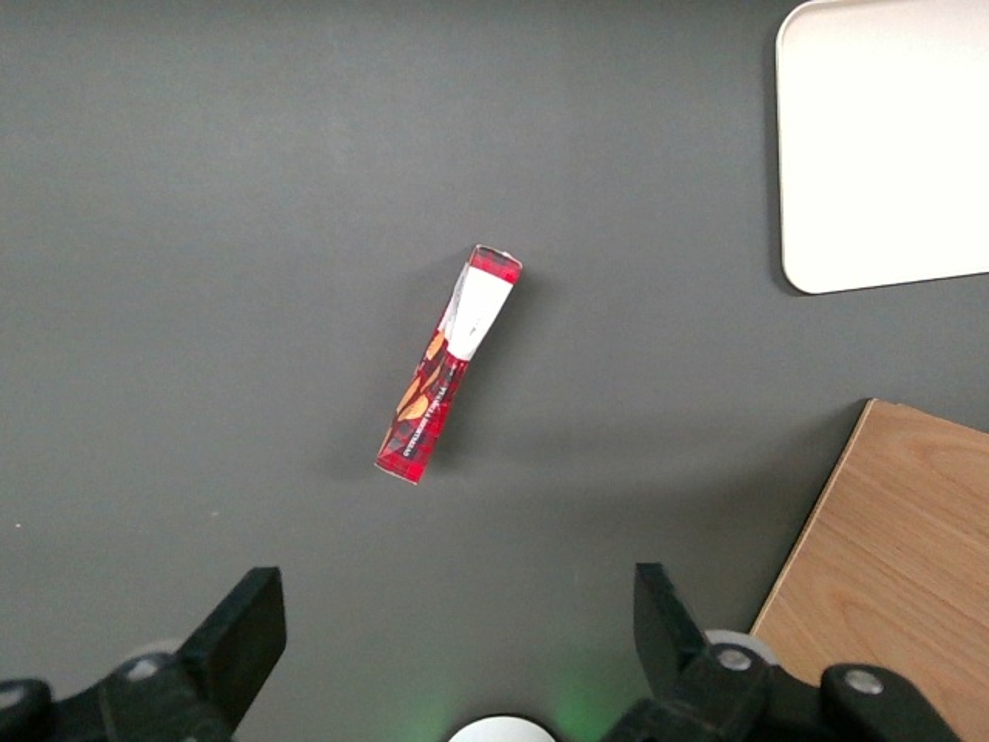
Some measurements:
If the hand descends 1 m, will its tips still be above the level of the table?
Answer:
no
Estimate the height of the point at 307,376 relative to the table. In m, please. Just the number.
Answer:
0.000
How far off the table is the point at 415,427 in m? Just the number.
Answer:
0.111
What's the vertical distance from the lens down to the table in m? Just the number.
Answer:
0.592
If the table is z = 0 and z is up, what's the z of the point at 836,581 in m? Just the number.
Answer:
0.092
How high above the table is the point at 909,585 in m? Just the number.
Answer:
0.163
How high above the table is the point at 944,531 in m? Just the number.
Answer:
0.165
